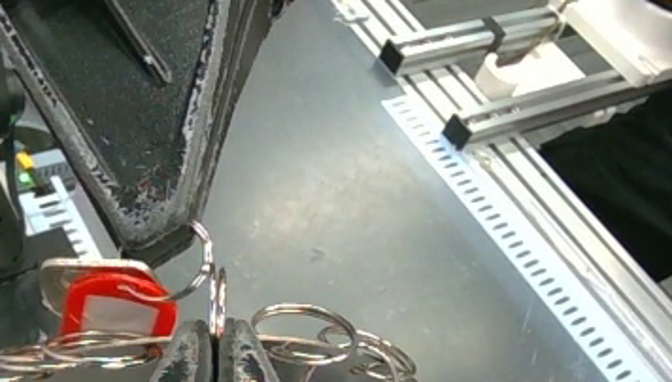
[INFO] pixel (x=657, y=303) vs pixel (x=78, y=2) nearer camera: pixel (x=78, y=2)
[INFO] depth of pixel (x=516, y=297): 72 centimetres
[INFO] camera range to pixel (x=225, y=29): 17 centimetres
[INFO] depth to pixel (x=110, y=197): 15 centimetres
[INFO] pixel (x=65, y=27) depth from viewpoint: 17 centimetres
